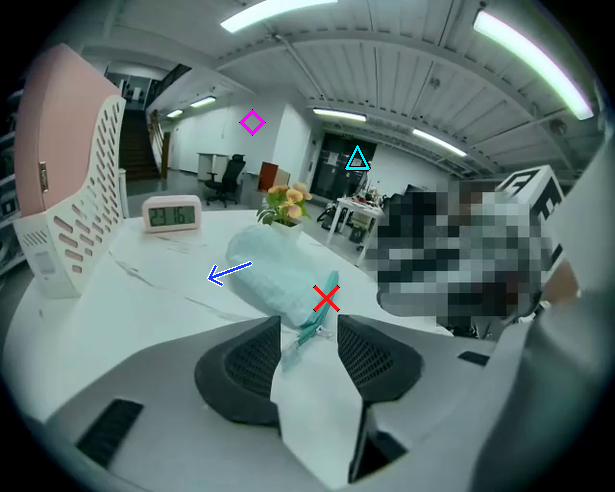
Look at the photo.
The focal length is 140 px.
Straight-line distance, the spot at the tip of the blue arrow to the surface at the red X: 0.2 m.
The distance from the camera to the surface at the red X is 0.2 m.
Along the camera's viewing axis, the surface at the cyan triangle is 4.0 m out.
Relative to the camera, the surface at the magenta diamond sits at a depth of 2.6 m.
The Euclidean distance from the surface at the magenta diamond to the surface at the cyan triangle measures 3.2 m.
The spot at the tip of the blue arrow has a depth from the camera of 0.2 m.
